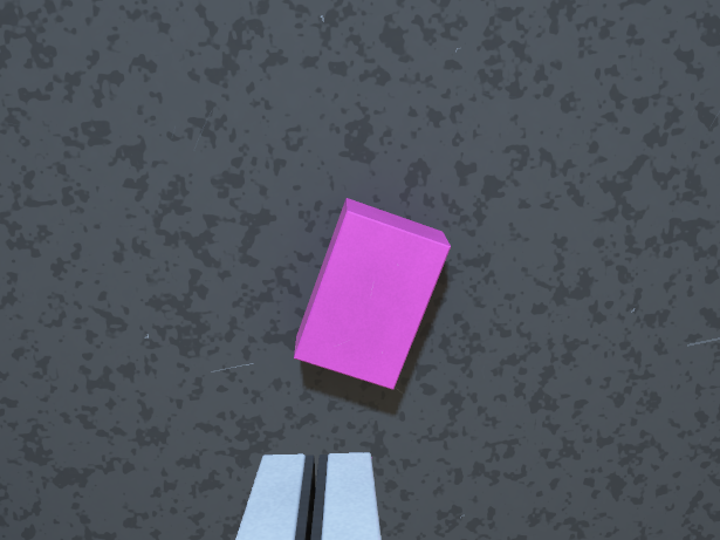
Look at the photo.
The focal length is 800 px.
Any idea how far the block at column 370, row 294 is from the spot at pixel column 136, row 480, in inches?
4.6in
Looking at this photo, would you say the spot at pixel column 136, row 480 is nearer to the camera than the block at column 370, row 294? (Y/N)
N
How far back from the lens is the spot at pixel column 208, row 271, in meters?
0.271m
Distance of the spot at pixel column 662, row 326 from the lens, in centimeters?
28.2cm
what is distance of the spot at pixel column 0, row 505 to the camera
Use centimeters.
29.3cm
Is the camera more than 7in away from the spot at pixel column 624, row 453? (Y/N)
Y
